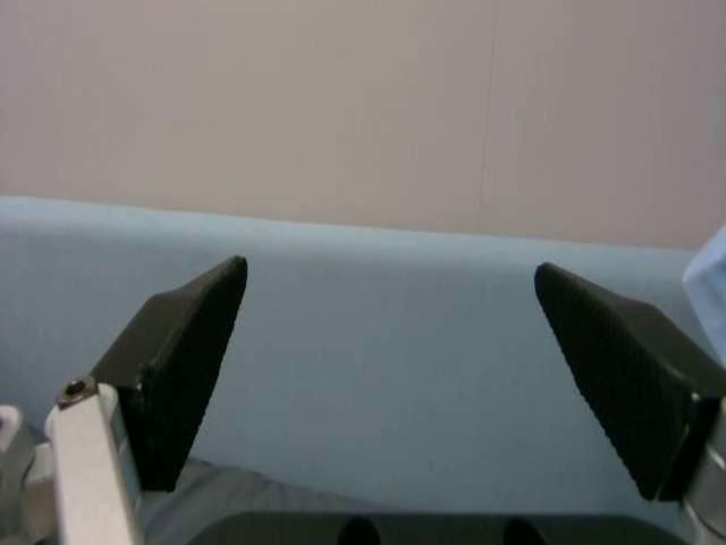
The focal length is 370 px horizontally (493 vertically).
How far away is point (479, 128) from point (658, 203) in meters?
0.368

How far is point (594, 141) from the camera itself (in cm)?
71.4

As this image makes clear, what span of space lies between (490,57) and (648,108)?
0.303 meters

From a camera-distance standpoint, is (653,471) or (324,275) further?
(324,275)

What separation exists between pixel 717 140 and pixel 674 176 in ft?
0.254

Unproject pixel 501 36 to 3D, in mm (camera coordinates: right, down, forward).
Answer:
(275, -346, 705)

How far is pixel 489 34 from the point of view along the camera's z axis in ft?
2.322

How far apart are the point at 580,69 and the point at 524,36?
11.6cm

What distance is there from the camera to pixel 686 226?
715 mm

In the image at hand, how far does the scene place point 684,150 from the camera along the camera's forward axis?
69.1cm

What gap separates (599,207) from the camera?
735mm

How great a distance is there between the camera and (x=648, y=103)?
0.685 m

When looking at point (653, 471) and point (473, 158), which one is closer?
point (653, 471)

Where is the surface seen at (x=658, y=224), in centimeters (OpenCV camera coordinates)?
(59.5, -7.5, 72.2)

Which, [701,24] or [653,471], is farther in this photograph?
[701,24]

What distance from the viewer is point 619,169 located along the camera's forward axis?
0.716 meters

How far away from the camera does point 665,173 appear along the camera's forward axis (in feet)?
2.309
